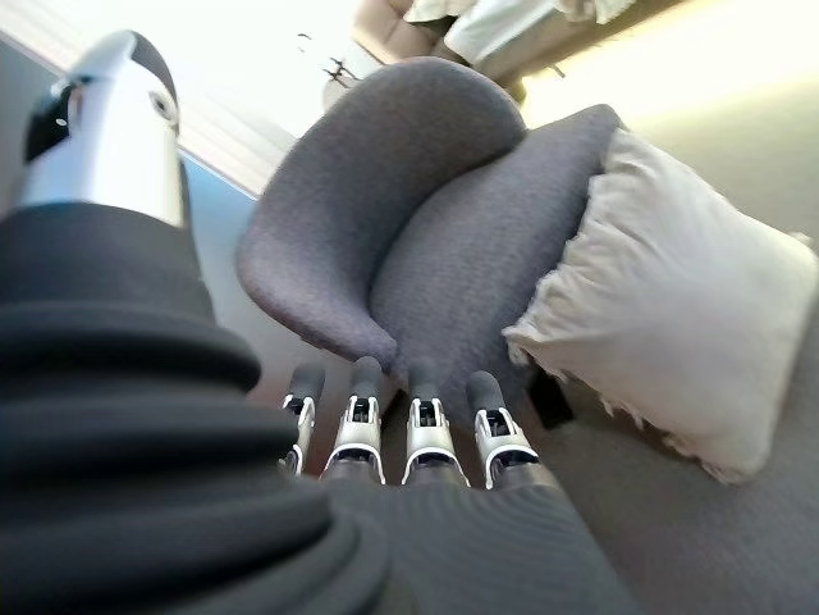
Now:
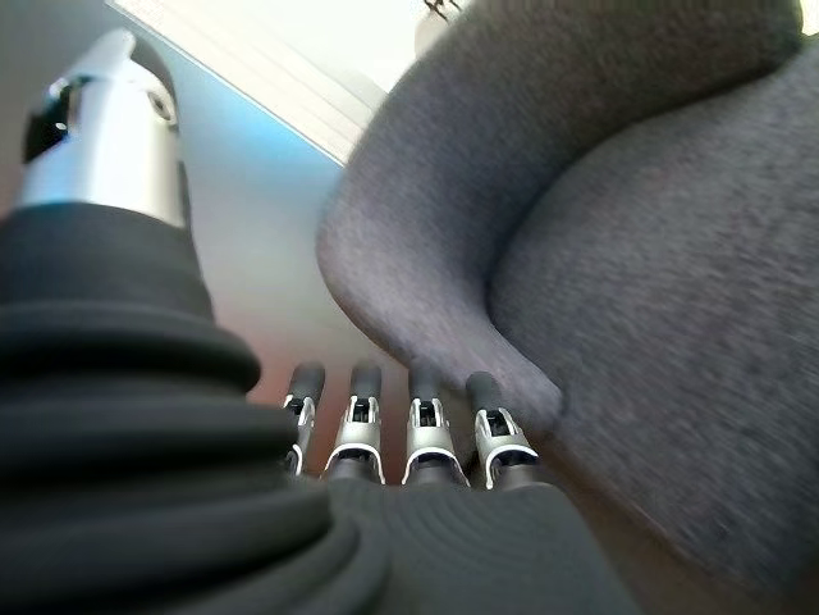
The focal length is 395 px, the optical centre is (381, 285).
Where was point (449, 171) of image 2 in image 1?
[339, 205]
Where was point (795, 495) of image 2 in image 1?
[484, 368]
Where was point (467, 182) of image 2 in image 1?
[352, 214]
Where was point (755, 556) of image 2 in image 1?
[468, 402]
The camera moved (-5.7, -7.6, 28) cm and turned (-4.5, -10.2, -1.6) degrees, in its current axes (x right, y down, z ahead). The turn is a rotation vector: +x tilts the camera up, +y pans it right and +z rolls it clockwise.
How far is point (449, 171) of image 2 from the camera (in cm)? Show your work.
In image 1: (339, 205)
Lens distortion: small
With the camera's turn undone = (339, 205) rotated by (4.5, 10.2, 1.6) degrees = (412, 172)
Parallax in x = 412 - 449 = -37 px
Pixels from centre = 412 - 381 = 31 px
Depth = (focal length * move right - pixels from centre * move ahead) / parallax = (395 * (-5.7) - 31 * 28) / (-37) = (-2251.5 - 868) / (-37) = -3119.5 / (-37) = 84.3 cm
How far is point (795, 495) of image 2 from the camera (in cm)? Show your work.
In image 1: (484, 368)
Lens distortion: too large to triangulate
Estimated depth ≈ 31.7 cm
